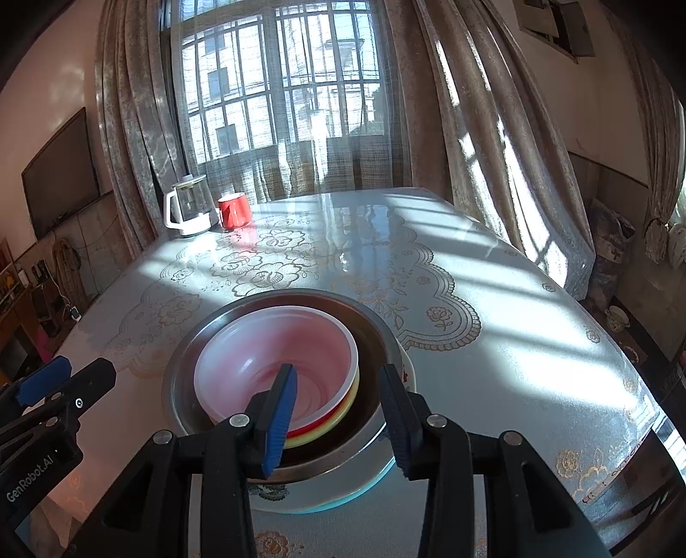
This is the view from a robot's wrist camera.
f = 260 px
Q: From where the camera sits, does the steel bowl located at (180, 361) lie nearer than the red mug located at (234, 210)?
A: Yes.
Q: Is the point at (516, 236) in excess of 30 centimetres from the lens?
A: Yes.
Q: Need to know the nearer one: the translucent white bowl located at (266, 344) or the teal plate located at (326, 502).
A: Going with the teal plate.
